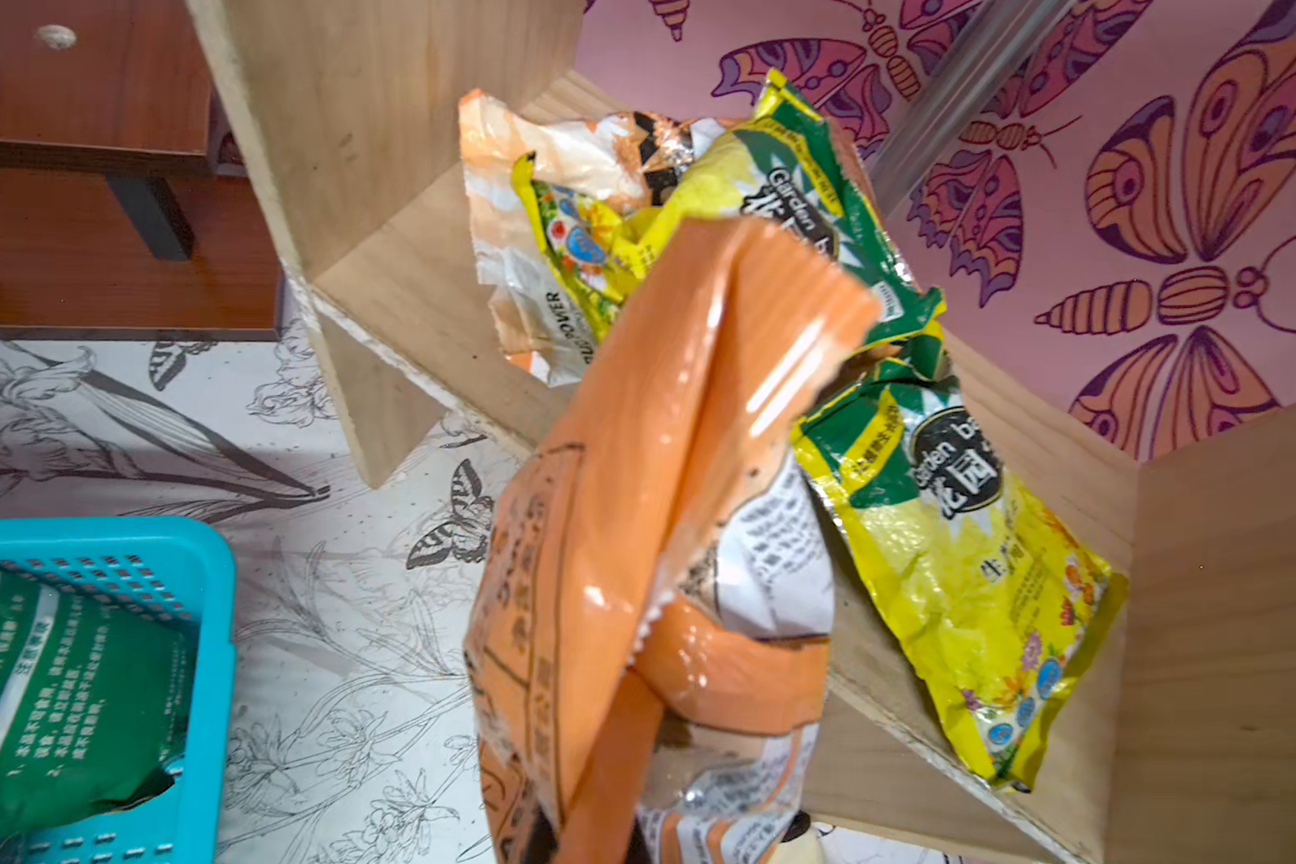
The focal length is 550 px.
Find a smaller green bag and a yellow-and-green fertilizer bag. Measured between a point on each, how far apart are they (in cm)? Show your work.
Smaller green bag: at (8, 697), depth ≈ 24.6 cm
Yellow-and-green fertilizer bag: at (996, 598), depth ≈ 19.0 cm
Gap in the image plane ≈ 40.5 cm
Depth gap = 24.6 − 19.0 = 5.6 cm
Straight-line distance = √(gap in the image plane² + depth gap²) = √(40.5² + 5.6²) = 40.9 cm
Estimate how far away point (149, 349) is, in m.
0.414
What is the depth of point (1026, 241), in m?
0.426
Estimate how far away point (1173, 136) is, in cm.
33.8
